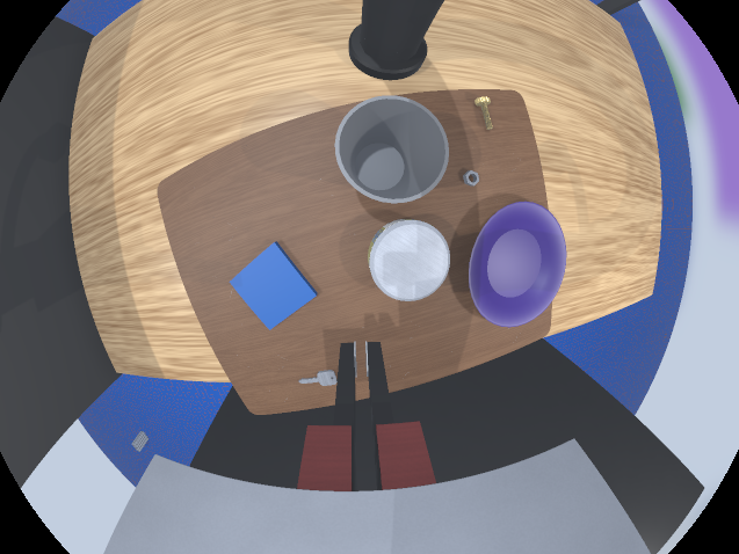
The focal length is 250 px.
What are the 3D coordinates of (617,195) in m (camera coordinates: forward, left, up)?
(0.281, -0.443, 0.146)

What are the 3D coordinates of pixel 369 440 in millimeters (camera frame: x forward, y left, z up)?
(572, 0, -432)

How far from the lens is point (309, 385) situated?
12.74 inches

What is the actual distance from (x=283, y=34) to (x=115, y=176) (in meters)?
0.311

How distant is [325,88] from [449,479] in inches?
28.77

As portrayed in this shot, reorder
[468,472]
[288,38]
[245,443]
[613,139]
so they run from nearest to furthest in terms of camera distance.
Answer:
1. [288,38]
2. [613,139]
3. [468,472]
4. [245,443]

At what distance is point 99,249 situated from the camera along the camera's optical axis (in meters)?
0.243

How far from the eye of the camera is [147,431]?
1.440 metres

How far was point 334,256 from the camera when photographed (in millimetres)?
279

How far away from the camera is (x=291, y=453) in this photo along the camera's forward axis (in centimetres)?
53.4

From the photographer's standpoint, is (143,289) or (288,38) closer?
(288,38)

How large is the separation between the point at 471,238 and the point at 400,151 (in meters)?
0.130

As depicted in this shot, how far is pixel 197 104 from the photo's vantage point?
0.698 ft

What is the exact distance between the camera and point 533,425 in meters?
0.504

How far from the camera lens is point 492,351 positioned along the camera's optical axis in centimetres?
33.2

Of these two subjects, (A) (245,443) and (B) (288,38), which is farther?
(A) (245,443)

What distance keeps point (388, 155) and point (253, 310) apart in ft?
0.764
